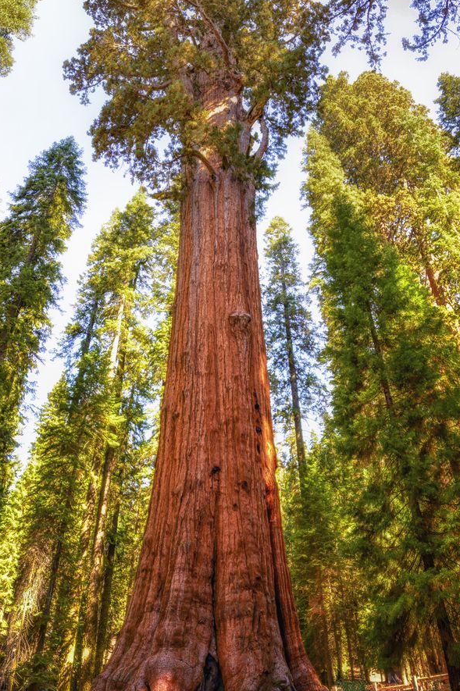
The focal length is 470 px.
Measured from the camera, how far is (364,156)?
21887 mm

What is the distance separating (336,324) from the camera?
12.7 m

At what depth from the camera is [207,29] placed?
12.2 m

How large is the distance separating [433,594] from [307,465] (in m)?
9.02

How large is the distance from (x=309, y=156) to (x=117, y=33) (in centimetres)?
1172

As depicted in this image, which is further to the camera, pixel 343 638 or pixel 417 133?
pixel 343 638

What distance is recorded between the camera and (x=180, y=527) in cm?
689

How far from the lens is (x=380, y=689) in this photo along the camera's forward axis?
15.1 metres

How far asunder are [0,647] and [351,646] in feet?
57.0

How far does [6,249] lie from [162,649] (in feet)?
47.4

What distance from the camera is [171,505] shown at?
7.28 meters

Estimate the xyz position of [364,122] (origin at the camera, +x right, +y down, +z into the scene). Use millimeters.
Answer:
(6316, -10533, 21878)

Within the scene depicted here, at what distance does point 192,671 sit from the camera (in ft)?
19.4

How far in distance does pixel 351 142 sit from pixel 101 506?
19845 mm

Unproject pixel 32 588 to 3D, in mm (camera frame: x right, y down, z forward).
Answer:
(-5130, 6284, 12312)

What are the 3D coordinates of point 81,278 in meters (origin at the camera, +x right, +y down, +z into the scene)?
(-6.41, -2.92, 20.08)

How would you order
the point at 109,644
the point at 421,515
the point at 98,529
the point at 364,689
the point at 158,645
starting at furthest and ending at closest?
the point at 109,644 → the point at 98,529 → the point at 421,515 → the point at 158,645 → the point at 364,689

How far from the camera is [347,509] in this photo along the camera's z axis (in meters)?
10.2

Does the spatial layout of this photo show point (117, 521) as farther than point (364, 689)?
Yes

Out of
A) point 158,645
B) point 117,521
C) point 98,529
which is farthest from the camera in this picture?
point 117,521

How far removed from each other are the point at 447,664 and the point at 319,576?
8004 mm

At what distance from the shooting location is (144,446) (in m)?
17.4

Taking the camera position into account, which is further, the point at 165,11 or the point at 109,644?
the point at 109,644
